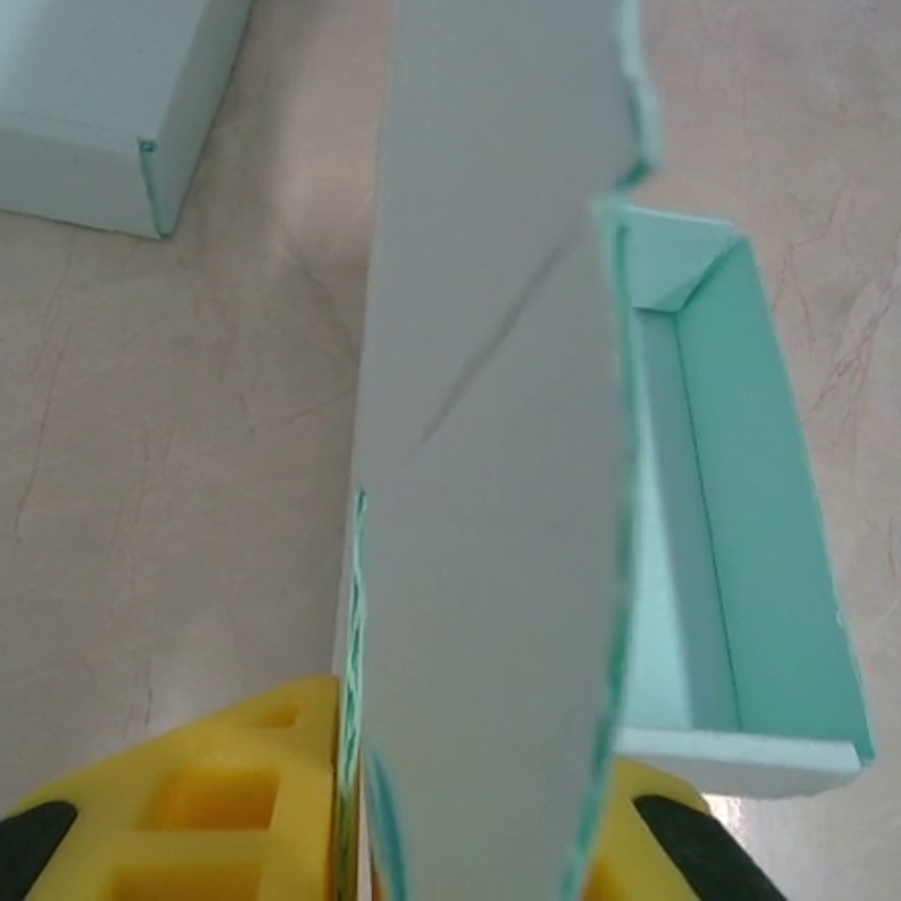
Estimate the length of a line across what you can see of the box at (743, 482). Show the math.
Actual span ≈ 14.5 cm
Edges: (743, 238), (745, 794)
Span in the image = √((745 - 743)² + (794 - 238)²) = 556 px
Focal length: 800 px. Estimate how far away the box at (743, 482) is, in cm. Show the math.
Depth = focal length · actual span / span in the image = 800 · 14.5 / 556 = 20.9 cm
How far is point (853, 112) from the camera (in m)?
0.309
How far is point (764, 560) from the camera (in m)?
0.199
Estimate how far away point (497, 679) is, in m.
0.049
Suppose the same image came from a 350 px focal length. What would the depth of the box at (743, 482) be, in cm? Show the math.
Depth = focal length · actual span / span in the image = 350 · 14.5 / 556 = 9.1 cm
